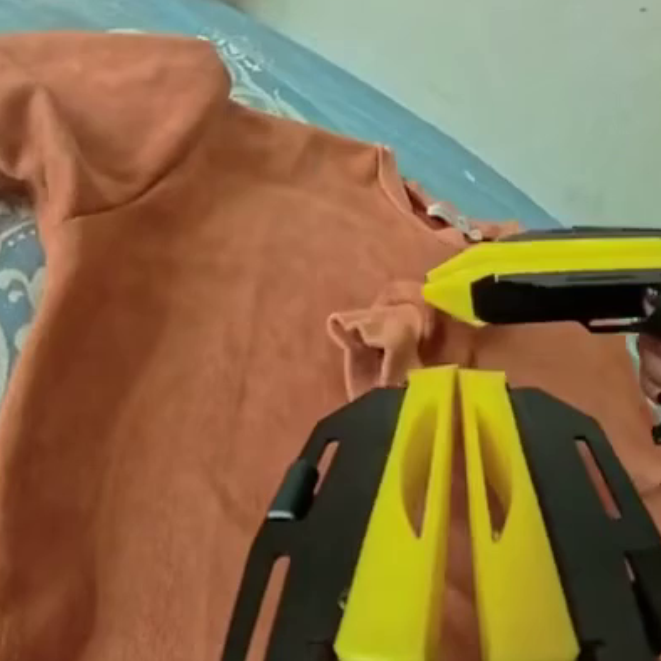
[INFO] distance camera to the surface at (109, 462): 25 cm.
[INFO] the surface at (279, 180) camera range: 56 cm.
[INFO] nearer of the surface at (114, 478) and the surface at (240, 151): The surface at (114, 478).
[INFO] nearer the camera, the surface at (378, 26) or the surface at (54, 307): The surface at (54, 307).
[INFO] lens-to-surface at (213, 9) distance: 90 cm.
